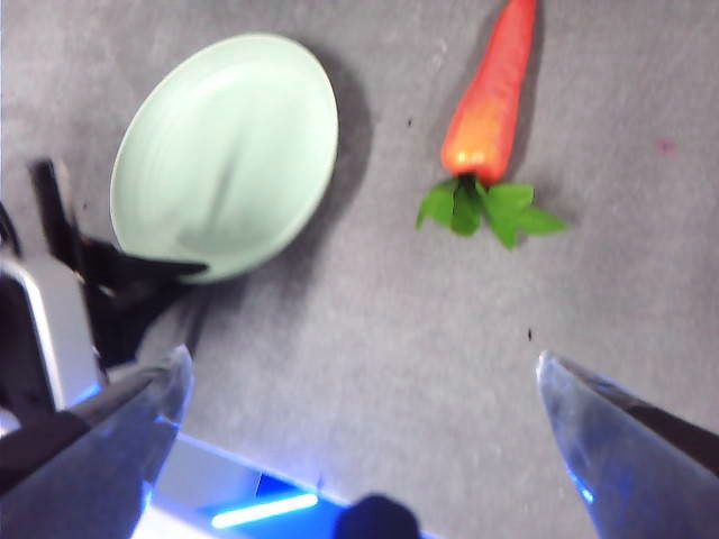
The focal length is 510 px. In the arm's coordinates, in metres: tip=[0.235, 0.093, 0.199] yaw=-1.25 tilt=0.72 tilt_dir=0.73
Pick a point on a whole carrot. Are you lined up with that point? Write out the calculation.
Whole carrot: pixel (478, 145)
Where the gripper would land if it went straight down: (469, 394)
Error right in the image: about 0.017 m
Error up in the image: about 0.141 m
Image right, in the arm's axes = (cos(yaw), sin(yaw)) = (cos(-1.25), sin(-1.25)) = (0.315, -0.949)
Image up, in the arm's axes = (-sin(yaw), cos(yaw)) = (0.949, 0.315)
Move = error right * image right + error up * image up = 0.017 * (0.315, -0.949) + 0.141 * (0.949, 0.315) = (0.139, 0.028) m
Target = tip + move = (0.235, 0.093) + (0.139, 0.028) = (0.374, 0.121) m
Length of the move = sqrt(0.139^2 + 0.028^2) = 0.142 m
Lined up (within 0.02 m)? 0.142 >= 0.02, so no
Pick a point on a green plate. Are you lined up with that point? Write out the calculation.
Green plate: pixel (226, 160)
Where the gripper would land if it went straight down: (469, 394)
Error right in the image: about -0.185 m
Error up in the image: about 0.184 m
Image right, in the arm's axes = (cos(yaw), sin(yaw)) = (cos(-1.25), sin(-1.25)) = (0.315, -0.949)
Image up, in the arm's axes = (-sin(yaw), cos(yaw)) = (0.949, 0.315)
Move = error right * image right + error up * image up = -0.185 * (0.315, -0.949) + 0.184 * (0.949, 0.315) = (0.116, 0.234) m
Target = tip + move = (0.235, 0.093) + (0.116, 0.234) = (0.351, 0.327) m
Length of the move = sqrt(0.116^2 + 0.234^2) = 0.261 m
Lined up (within 0.02 m)? 0.261 >= 0.02, so no
